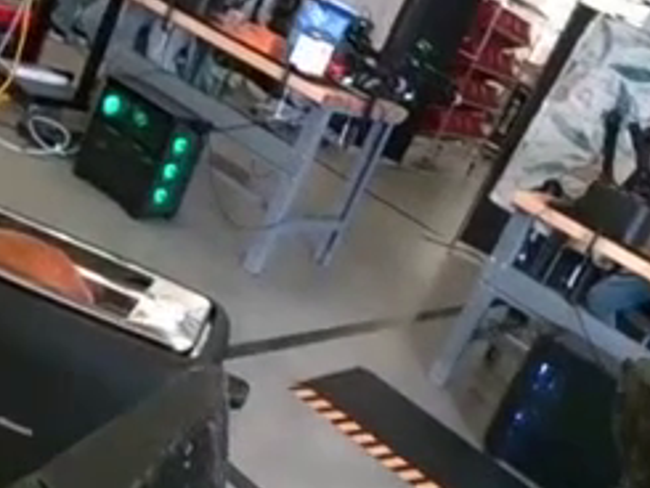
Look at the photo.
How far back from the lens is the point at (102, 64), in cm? 401.5 centimetres
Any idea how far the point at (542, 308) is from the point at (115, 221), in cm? 167.6 centimetres
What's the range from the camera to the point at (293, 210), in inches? 144.0 inches
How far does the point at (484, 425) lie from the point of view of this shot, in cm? 320.6 centimetres
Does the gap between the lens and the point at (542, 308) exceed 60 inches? yes
